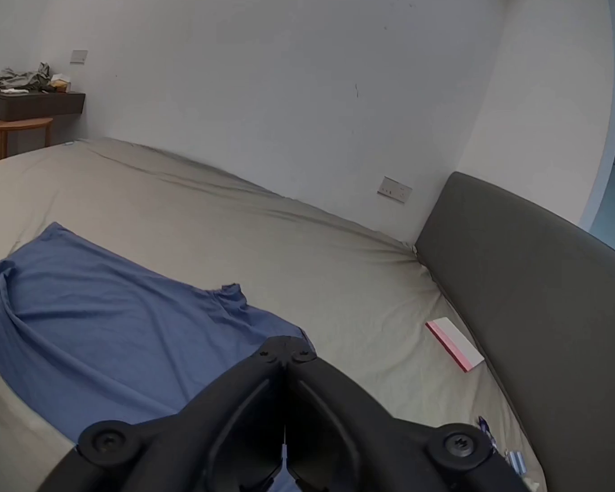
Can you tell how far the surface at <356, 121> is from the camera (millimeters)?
1165 mm
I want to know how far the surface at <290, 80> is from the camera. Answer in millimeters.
1074 mm
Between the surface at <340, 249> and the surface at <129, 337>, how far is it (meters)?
0.803 m
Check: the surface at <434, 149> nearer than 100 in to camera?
yep
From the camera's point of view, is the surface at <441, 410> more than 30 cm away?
yep
